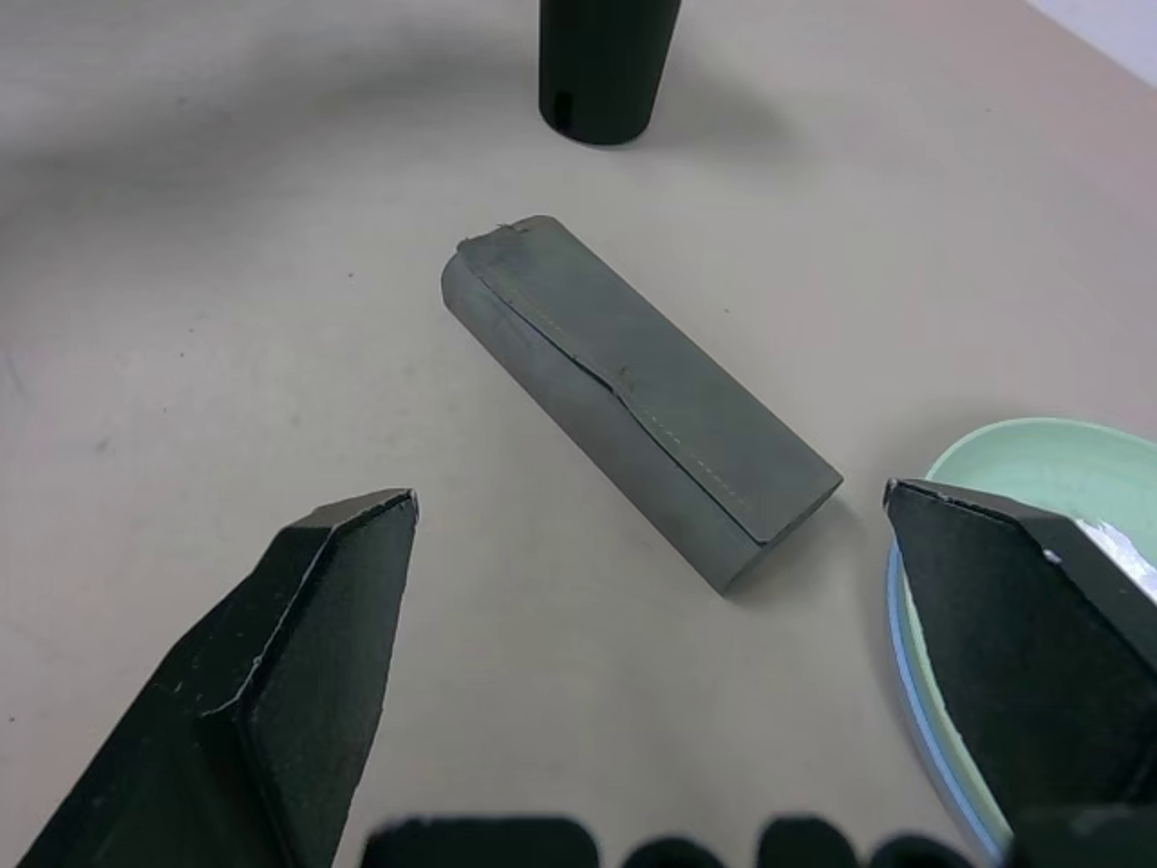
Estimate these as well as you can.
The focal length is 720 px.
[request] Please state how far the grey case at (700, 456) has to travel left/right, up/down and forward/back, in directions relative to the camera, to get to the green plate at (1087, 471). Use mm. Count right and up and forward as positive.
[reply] [+155, -7, +48]
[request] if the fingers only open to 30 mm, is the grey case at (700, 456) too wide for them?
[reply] Yes
